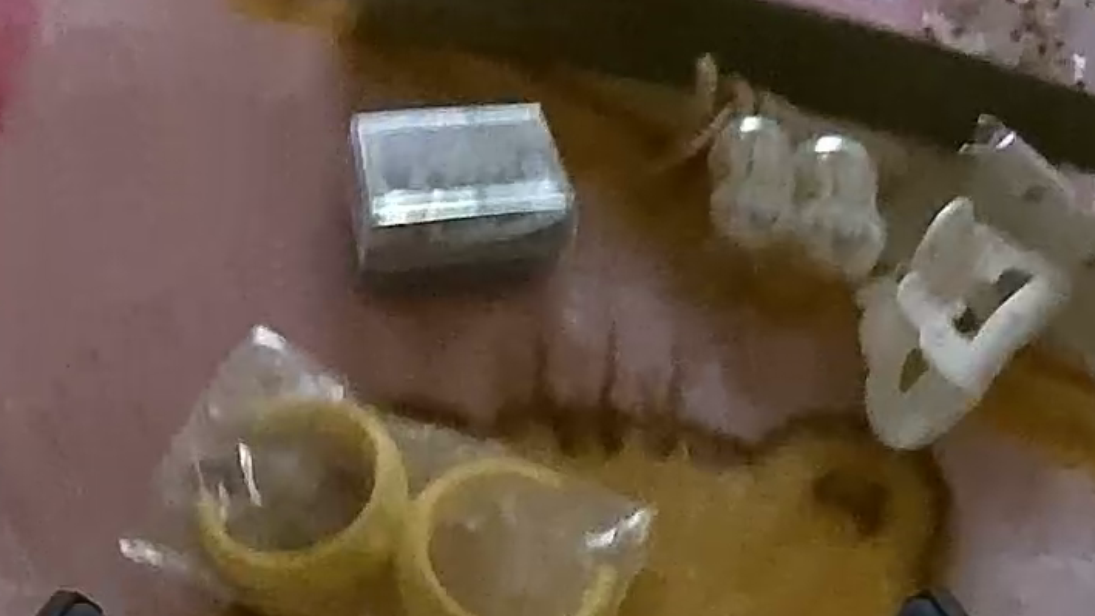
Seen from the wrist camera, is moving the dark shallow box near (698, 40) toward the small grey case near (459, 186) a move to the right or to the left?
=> left
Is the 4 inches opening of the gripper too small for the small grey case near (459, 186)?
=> no
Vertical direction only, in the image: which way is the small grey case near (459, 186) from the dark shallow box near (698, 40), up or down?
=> down
